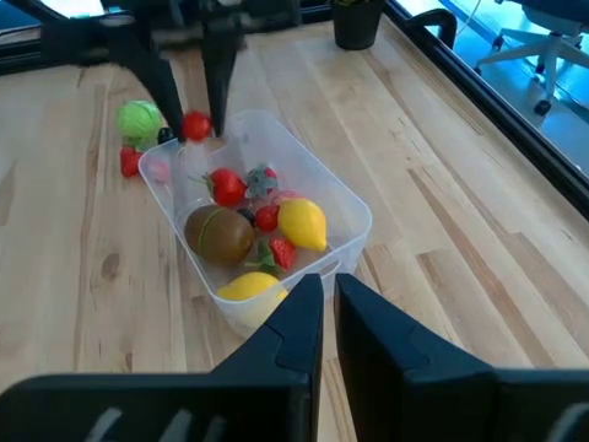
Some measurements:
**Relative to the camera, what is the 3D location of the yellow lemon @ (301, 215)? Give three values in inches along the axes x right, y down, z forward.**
0.2, -0.2, 13.0

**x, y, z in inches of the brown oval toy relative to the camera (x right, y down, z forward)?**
-2.6, 0.4, 14.0

